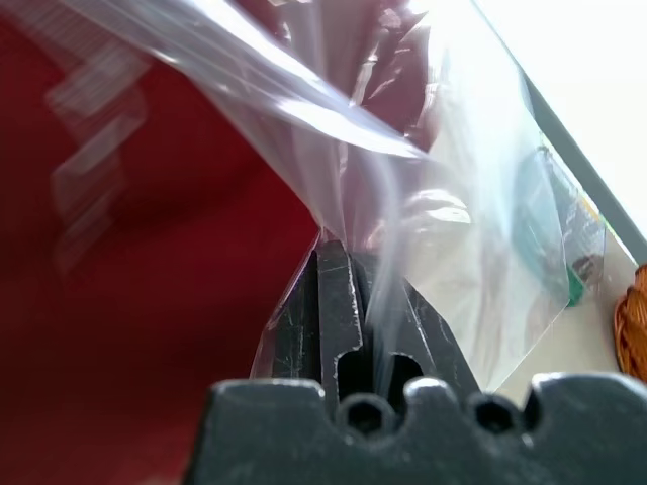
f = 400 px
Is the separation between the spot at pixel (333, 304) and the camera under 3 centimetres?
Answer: Nope
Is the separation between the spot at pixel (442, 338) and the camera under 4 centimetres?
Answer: Nope
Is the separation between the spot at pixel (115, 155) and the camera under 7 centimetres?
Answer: Nope
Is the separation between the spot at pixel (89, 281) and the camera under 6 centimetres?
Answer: Nope
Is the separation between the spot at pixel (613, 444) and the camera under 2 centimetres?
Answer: Nope
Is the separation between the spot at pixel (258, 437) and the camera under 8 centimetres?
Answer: Yep
